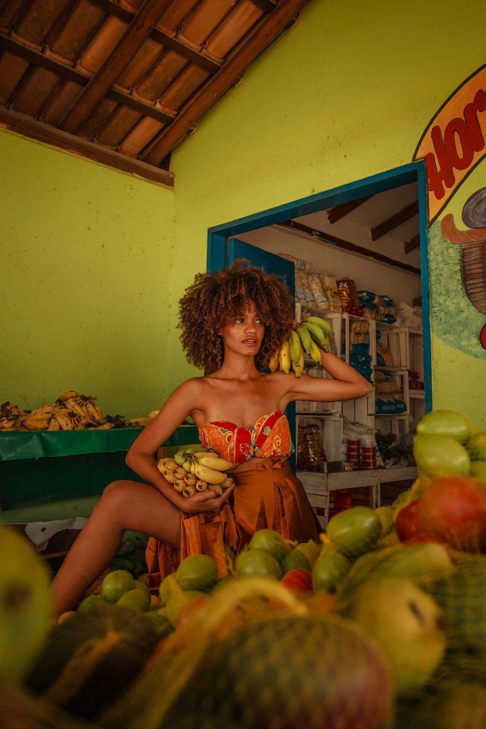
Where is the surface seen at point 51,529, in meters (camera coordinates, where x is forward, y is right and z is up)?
(3.27, -1.30, -1.12)

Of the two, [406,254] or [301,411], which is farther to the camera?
[406,254]

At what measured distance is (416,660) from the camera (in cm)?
45

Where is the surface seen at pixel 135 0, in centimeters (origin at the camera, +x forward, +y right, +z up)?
(310, -69, 234)

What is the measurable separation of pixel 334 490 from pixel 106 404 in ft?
7.65

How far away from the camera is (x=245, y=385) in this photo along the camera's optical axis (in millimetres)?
2398

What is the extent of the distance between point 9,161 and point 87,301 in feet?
3.67

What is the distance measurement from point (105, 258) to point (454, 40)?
2.81m

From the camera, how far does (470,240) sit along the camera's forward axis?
2.49 meters

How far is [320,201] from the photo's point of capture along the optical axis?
3295 mm

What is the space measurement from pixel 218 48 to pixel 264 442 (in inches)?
122

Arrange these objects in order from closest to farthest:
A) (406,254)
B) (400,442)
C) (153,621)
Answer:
(153,621), (400,442), (406,254)

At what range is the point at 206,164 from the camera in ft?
13.5

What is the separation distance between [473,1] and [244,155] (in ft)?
5.80

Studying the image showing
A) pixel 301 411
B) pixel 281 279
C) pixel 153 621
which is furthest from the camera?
pixel 301 411

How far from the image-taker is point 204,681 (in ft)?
1.38

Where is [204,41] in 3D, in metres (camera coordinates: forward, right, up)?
(3.55, -0.28, 2.38)

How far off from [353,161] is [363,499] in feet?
11.7

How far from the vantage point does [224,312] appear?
240 cm

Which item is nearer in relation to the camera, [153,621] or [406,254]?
[153,621]

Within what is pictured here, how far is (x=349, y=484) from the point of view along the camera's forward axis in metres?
4.73

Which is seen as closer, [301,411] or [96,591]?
[96,591]

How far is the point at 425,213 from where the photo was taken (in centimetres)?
269
